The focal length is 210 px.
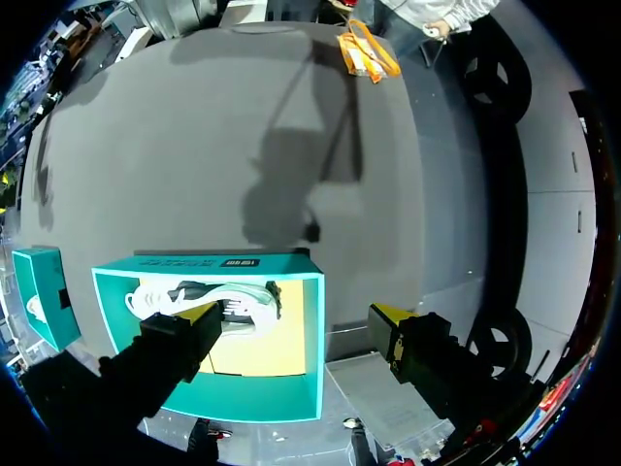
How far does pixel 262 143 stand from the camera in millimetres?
358

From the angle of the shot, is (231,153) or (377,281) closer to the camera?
(231,153)

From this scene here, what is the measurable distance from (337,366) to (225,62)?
0.740 metres

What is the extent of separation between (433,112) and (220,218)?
1793 millimetres

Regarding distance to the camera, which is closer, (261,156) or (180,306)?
(180,306)

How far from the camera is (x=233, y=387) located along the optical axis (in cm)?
32.5

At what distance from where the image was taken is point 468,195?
4.316ft

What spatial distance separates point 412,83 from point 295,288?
1.822 meters

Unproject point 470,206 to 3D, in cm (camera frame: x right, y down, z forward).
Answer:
(144.7, -21.4, 132.4)

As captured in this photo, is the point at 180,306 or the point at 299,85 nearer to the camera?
the point at 180,306

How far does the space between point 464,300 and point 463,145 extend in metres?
1.422

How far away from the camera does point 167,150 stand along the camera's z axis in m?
0.333

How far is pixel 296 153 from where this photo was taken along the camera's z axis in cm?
36.7

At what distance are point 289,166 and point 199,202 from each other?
18.3 centimetres

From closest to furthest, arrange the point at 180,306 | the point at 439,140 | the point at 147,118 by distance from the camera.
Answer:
the point at 180,306 < the point at 147,118 < the point at 439,140

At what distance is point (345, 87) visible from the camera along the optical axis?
0.370 metres

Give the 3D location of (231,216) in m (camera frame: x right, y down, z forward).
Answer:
(-0.129, -0.028, 0.359)

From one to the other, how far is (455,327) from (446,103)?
2.117m

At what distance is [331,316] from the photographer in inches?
15.56

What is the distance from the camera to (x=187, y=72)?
12.62 inches

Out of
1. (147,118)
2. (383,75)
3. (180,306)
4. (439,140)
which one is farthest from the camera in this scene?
(439,140)

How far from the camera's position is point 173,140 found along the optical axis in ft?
1.092

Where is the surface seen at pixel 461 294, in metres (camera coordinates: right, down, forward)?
(1.442, 0.576, 1.382)
